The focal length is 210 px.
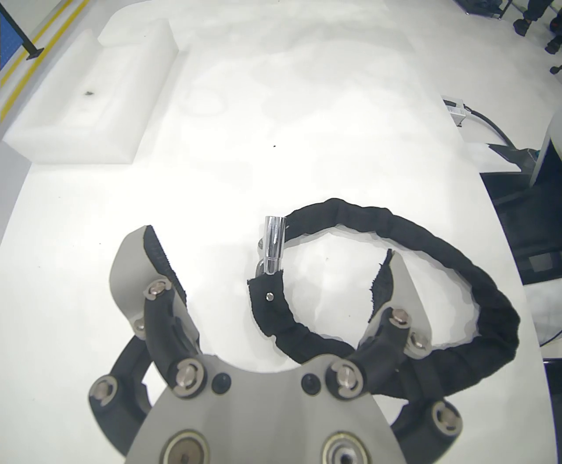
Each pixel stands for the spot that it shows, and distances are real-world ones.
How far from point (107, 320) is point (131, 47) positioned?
0.441m

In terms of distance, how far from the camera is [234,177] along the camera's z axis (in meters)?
0.250

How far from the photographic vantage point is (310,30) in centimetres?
35.6

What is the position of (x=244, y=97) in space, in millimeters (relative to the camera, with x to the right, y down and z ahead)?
(-36, -201, 300)

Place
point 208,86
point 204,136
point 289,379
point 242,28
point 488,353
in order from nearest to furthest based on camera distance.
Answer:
point 289,379 < point 488,353 < point 204,136 < point 208,86 < point 242,28

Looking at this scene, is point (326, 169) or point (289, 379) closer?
point (289, 379)

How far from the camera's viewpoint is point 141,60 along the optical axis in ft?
0.897

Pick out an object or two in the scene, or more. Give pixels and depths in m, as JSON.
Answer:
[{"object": "shiny chrome lock cylinder", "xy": [275, 244], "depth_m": 0.176}, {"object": "white table", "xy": [307, 110], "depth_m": 0.286}]

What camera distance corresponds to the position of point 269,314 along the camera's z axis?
17.2cm

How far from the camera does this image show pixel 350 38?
0.342 meters

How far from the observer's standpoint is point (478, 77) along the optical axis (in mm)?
1218

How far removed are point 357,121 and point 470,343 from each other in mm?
274

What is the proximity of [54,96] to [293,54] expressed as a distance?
14.55 inches

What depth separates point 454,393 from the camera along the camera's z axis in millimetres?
148

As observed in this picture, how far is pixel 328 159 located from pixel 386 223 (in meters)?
0.106

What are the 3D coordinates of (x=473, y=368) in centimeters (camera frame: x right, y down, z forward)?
(15.9, 10.3, 14.8)

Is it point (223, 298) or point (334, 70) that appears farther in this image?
point (334, 70)

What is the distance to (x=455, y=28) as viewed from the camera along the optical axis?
1.425 m
